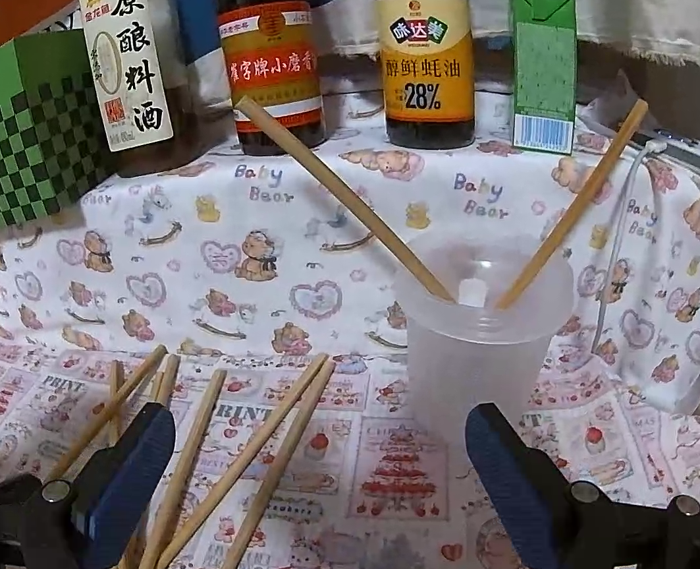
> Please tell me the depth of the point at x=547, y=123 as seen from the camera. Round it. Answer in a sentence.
The estimated depth of the point at x=547, y=123 from the camera is 0.22 metres.
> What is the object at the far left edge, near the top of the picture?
It is a green box with a black checkered pattern.
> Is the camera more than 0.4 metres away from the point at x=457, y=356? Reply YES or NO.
NO.
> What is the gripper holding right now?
Nothing, it's empty.
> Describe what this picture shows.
A gripper with two dark blue fingers reaches over a table with a patterned cloth, where wooden sticks and a frosted plastic cup sit in front of a row of bottles, a carton and a green checkered box.
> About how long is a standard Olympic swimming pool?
An Olympic swimming pool is 50 metres long.
